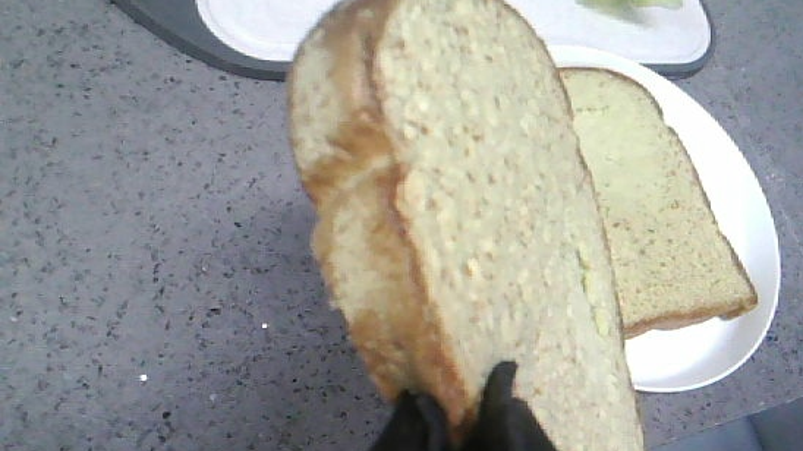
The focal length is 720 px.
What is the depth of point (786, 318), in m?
0.38
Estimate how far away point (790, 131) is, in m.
0.45
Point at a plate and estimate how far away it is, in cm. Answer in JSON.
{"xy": [685, 359], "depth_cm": 33.9}
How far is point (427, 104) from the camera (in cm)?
11.5
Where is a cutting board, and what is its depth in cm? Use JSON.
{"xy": [239, 16], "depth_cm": 31.7}
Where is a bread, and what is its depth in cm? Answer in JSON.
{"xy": [682, 276], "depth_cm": 33.2}
